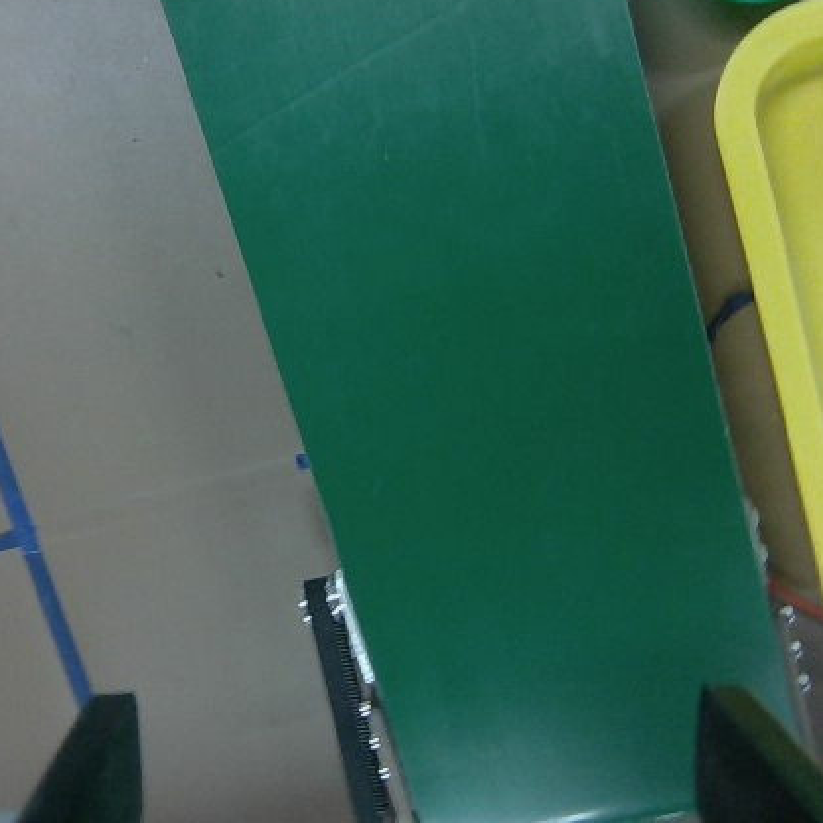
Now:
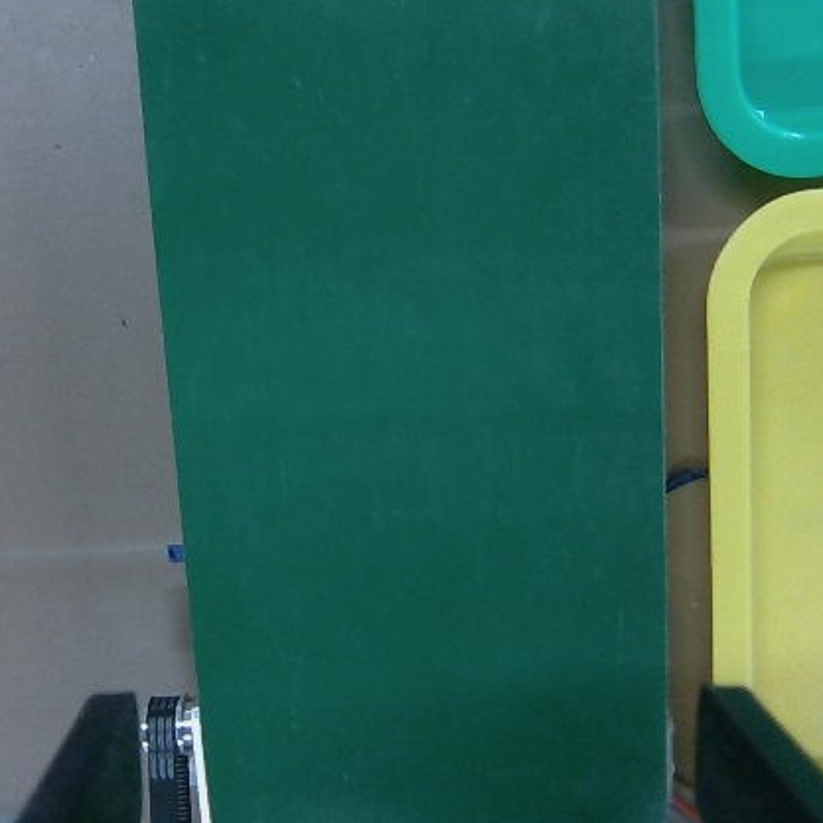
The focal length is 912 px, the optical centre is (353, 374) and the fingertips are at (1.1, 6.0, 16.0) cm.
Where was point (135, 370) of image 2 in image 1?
[235, 313]
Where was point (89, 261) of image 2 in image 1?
[180, 230]
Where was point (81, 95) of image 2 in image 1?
[144, 93]
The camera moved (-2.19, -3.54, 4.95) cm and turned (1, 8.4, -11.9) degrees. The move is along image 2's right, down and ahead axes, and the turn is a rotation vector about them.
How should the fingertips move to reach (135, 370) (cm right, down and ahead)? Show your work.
Same point in image 1: (235, 313)
Lens distortion: small
Corrected for the turn = (235, 313) rotated by (-1, -8.4, 11.9) degrees = (111, 290)
Parallax in y = 290 − 370 = -80 px
Pixels from centre = 290 − 374 = -84 px
Depth = (focal length × move down − pixels from centre × move ahead) ÷ parallax = (912 × (-3.54) − (-84) × 4.95) ÷ (-80) = (-3228.48 − (-415.8)) ÷ (-80) = -2812.68 ÷ (-80) = 35.2 cm
Right of the camera = (x − centre x) × depth ÷ focal length = (135 − 353) × 35.2 ÷ 912 = -8.4 cm
Down from the camera = (y − centre y) × depth ÷ focal length = (370 − 374) × 35.2 ÷ 912 = -0.2 cm
Offset = (right, down, depth) − fingertips = (-8.4, -0.2, 35.2) − (1.1, 6.0, 16.0) = (-9.5, -6.2, 19.2) cm
If I closed now, would that point be between the fingertips? no
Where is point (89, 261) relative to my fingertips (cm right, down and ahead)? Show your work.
Same point in image 1: (180, 230)
Lens distortion: small
Corrected for the turn = (180, 230) rotated by (-1, -8.4, 11.9) degrees = (72, 193)
Parallax in y = 193 − 261 = -68 px
Pixels from centre = 193 − 374 = -181 px
Depth = (focal length × move down − pixels from centre × move ahead) ÷ parallax = (912 × (-3.54) − (-181) × 4.95) ÷ (-68) = (-3228.48 − (-895.95)) ÷ (-68) = -2332.53 ÷ (-68) = 34.3 cm
Right of the camera = (x − centre x) × depth ÷ focal length = (89 − 353) × 34.3 ÷ 912 = -9.9 cm
Down from the camera = (y − centre y) × depth ÷ focal length = (261 − 374) × 34.3 ÷ 912 = -4.2 cm
Offset = (right, down, depth) − fingertips = (-9.9, -4.2, 34.3) − (1.1, 6.0, 16.0) = (-11.0, -10.2, 18.3) cm
If I closed now, would that point be between the fingertips? no
